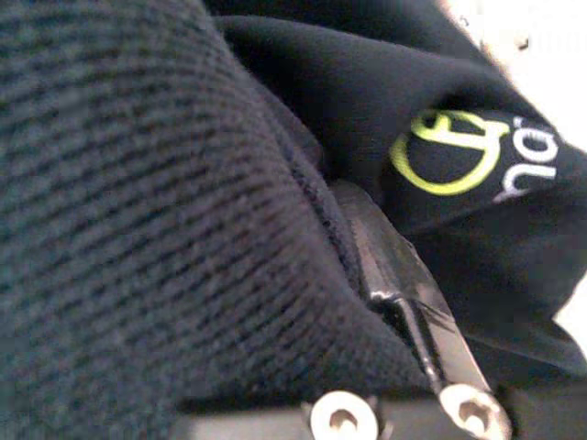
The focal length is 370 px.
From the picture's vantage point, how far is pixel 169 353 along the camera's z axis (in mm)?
72

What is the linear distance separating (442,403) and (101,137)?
0.079m

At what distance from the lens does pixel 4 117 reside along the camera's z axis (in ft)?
0.204

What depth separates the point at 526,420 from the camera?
0.062 metres

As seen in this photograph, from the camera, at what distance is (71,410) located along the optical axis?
0.236 feet

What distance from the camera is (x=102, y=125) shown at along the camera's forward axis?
67 millimetres

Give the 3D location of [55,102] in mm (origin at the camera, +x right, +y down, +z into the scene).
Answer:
(-41, -20, 64)

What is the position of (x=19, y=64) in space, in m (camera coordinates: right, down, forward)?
(-0.045, -0.025, 0.060)

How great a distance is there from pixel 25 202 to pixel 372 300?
2.52 inches

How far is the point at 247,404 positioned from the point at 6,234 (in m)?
0.052

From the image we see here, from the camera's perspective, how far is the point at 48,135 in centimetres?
6.4

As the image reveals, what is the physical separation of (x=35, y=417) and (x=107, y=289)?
30mm

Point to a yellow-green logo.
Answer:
[445,156]

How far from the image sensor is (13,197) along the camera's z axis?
0.213ft

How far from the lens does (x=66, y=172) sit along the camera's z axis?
0.219 feet
